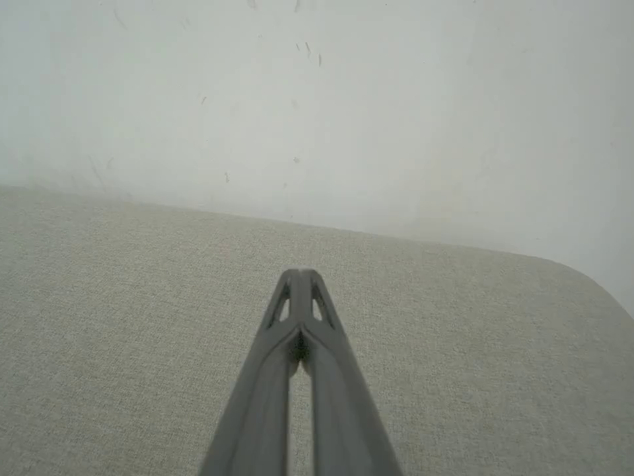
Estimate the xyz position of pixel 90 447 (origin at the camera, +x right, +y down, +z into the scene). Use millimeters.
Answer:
(-137, 126, 178)

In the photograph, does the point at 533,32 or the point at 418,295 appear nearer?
the point at 418,295

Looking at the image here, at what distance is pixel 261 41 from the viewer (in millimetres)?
460

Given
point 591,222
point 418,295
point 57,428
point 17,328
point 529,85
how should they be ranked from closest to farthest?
point 57,428 < point 17,328 < point 418,295 < point 529,85 < point 591,222

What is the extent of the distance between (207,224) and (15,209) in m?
0.258

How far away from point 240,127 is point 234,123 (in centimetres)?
1.2

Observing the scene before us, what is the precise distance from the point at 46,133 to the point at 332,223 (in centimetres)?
54.6

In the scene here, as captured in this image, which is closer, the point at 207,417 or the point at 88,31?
the point at 207,417

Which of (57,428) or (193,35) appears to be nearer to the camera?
(57,428)

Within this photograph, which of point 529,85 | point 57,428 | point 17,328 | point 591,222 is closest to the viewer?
point 57,428

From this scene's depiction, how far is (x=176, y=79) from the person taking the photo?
500 millimetres

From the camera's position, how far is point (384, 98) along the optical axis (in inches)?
18.68

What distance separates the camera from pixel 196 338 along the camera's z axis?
0.821ft

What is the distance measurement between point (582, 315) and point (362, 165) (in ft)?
1.115

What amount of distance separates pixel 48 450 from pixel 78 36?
567mm

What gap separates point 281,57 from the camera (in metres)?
0.466

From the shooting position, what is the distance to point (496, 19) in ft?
1.349

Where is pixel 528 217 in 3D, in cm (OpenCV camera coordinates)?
(33.4, -3.2, 52.7)

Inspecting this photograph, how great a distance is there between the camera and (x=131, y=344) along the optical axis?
23.9 centimetres

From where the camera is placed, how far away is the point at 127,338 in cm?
24.4

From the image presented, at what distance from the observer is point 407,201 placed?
1.790 ft

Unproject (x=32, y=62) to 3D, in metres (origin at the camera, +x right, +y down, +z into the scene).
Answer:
(-0.461, -0.286, 0.514)

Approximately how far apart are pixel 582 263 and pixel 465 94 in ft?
1.154
